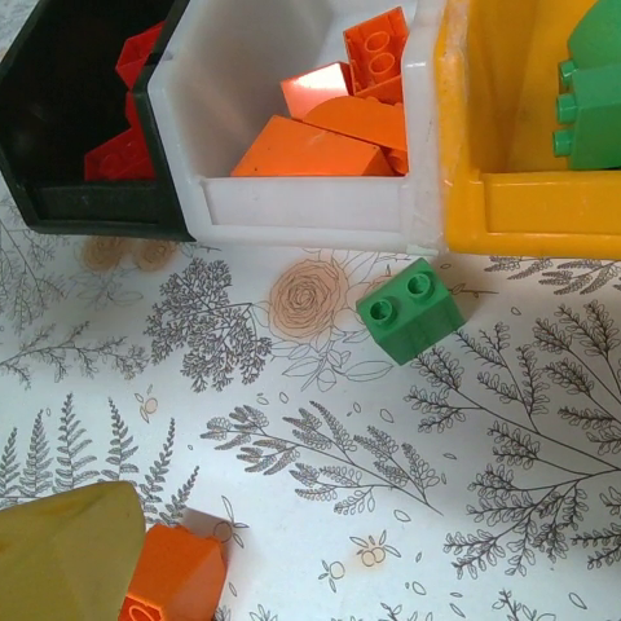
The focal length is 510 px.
> Is the yellow container at (x=512, y=199) rightward of where the gripper currently is?
Yes.
> Is the orange lego at (x=374, y=44) inside 400 mm of the manipulator's finger tips?
Yes.
> Should the gripper go up or down in the onboard camera view so it's aimed squarely at the yellow container at (x=512, y=199)?
Up.
> Quick one: fingertip distance to the green lego at (x=409, y=313) (mm)?
Approx. 93 mm.
